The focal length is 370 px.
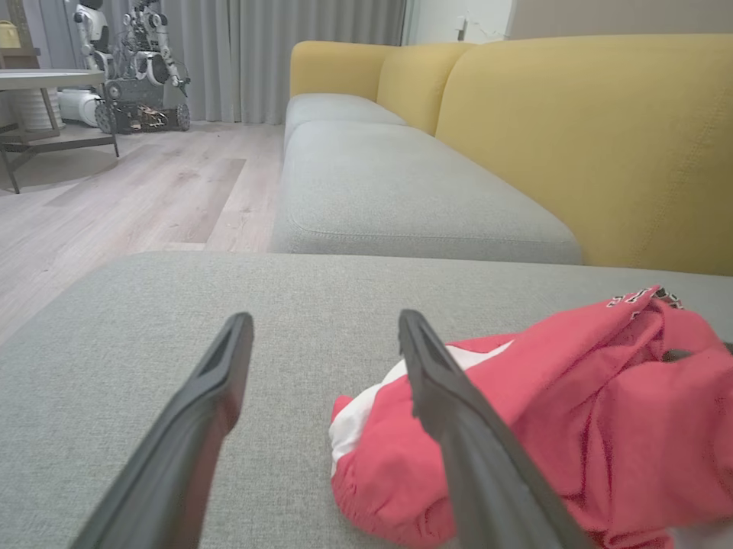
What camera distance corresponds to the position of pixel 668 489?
0.169 m

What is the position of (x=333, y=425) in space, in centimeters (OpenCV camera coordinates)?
(-1.9, 8.5, 20.5)

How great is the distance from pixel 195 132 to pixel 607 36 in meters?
2.817

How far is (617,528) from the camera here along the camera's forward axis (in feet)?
0.557

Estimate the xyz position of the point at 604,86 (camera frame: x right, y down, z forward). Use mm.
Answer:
(449, -357, 760)

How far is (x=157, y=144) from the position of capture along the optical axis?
7.989ft

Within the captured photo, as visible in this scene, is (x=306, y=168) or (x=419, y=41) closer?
(x=306, y=168)

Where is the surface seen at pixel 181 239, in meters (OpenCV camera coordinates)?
(-0.650, -0.127, 1.252)

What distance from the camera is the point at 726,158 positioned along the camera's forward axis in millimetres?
597

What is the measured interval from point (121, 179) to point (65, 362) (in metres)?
1.842

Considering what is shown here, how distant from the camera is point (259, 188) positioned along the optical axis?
1.822 metres

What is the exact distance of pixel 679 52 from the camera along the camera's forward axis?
0.647 m

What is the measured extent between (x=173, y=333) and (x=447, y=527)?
24.7 centimetres

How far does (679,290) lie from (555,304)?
0.623 feet

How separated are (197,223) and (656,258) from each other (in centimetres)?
135.0

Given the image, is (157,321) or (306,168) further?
(306,168)

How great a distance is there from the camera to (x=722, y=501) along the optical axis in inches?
6.39

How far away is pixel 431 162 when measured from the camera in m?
0.961

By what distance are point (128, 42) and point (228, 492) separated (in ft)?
11.771

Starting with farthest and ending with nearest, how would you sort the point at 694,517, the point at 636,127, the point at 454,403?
1. the point at 636,127
2. the point at 694,517
3. the point at 454,403

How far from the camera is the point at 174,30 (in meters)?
2.998

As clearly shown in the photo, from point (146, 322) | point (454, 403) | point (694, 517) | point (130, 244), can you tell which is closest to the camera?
point (454, 403)
